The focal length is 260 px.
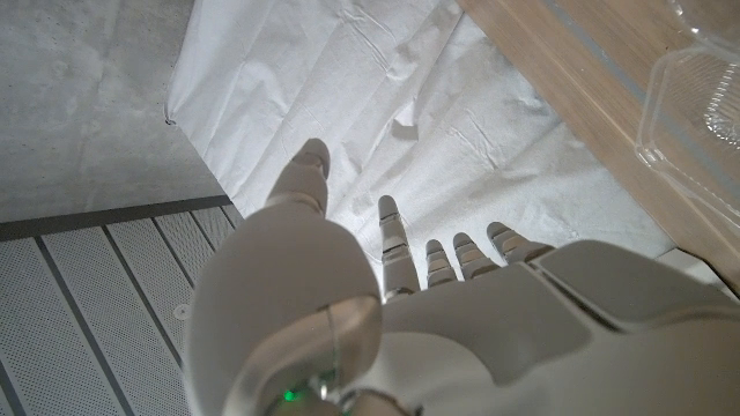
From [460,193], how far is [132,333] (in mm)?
1384

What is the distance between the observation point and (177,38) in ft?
3.003

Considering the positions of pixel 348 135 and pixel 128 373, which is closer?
pixel 348 135

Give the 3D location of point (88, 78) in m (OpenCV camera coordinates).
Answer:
(-0.920, -0.427, 0.834)

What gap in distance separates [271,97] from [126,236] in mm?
1086

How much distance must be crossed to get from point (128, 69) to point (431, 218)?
3.701 feet

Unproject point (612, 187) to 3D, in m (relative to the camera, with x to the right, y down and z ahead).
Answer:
(0.463, -0.058, 0.493)

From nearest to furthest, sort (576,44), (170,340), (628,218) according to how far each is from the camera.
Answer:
(576,44) → (628,218) → (170,340)

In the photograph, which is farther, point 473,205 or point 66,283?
point 66,283

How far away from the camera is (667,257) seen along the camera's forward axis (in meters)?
0.476

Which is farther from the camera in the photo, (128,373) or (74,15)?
(128,373)

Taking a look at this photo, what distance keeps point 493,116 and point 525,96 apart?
0.222ft

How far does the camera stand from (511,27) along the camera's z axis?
0.414 metres

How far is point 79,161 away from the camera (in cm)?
100.3

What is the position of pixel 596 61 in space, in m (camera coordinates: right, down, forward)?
(0.258, -0.168, 0.294)

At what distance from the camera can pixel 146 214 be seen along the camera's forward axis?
1380 millimetres

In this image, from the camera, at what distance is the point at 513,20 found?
391 mm

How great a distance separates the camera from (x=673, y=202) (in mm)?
382

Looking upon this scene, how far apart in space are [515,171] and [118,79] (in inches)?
50.77

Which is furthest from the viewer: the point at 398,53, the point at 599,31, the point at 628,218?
the point at 398,53

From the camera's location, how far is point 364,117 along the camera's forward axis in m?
0.693

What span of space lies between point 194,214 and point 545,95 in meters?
1.800

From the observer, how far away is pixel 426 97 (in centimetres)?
61.8
